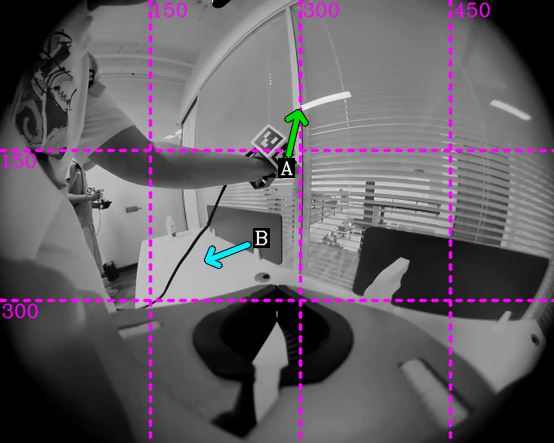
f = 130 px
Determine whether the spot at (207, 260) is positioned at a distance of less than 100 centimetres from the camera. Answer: yes
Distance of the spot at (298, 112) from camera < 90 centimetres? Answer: yes
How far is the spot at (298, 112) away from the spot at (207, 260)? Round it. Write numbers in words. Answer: eighty-five centimetres
